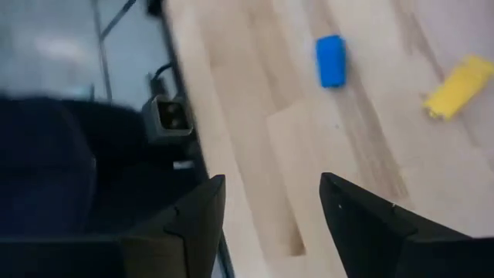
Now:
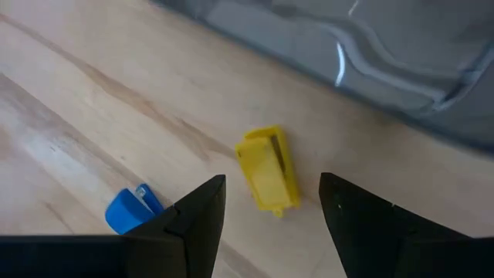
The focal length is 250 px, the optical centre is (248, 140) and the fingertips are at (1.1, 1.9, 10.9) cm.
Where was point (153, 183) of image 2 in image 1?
[349, 44]
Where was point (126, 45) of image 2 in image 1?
out of view
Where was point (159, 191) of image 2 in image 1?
[351, 50]
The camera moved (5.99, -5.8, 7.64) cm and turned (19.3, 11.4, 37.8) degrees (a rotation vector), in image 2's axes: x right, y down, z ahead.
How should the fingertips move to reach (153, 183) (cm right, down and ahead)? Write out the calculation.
Match in image 1: (349, 44)
Lens distortion: small
Without the rotation = (349, 44) rotated by (-19.3, -11.4, -37.8) degrees = (247, 108)
Shift in x = 247 − 153 = 94 px
Pixels from centre = 247 − 248 = -1 px
Depth = (focal length × move right − pixels from centre × move ahead) ÷ shift = (250 × 5.99 − (-1) × 7.64) ÷ 94 = (1497.5 − (-7.64)) ÷ 94 = 1505.14 ÷ 94 = 16.0 cm
Right of the camera = (x − centre x) × depth ÷ focal length = (153 − 248) × 16.0 ÷ 250 = -6.1 cm
Down from the camera = (y − centre y) × depth ÷ focal length = (183 − 140) × 16.0 ÷ 250 = 2.8 cm
Offset = (right, down, depth) − fingertips = (-6.1, 2.8, 16.0) − (1.1, 1.9, 10.9) = (-7.2, 0.9, 5.1) cm
Between the fingers? no
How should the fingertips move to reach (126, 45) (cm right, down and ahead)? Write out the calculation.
Match in image 1: out of view, so can't triangulate
Depth by eye ≈ 16.3 cm
Right of the camera = (x − centre x) × depth ÷ focal length = (126 − 248) × 16.3 ÷ 250 = -8.0 cm
Down from the camera = (y − centre y) × depth ÷ focal length = (45 − 140) × 16.3 ÷ 250 = -6.2 cm
Offset = (right, down, depth) − fingertips = (-8.0, -6.2, 16.3) − (1.1, 1.9, 10.9) = (-9.1, -8.1, 5.4) cm
Between the fingers? no
